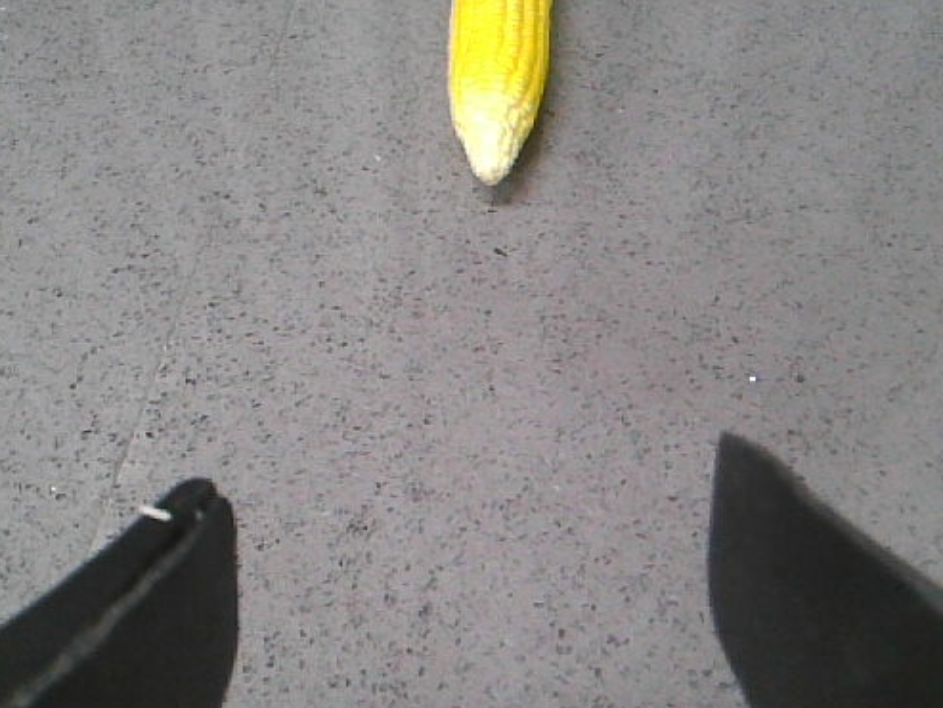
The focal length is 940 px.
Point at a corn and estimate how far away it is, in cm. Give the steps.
Pixel: (500, 37)
Edges: (447, 46), (551, 49)
Span in the image = √((551 - 447)² + (49 - 46)²) = 104 px
Physical span ≈ 4.8 cm
Distance = focal length × physical span / span in the image = 940 × 4.8 / 104 = 43.4 cm
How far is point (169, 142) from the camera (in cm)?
43.7
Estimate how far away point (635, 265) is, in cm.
38.6
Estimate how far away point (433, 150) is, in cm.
43.5
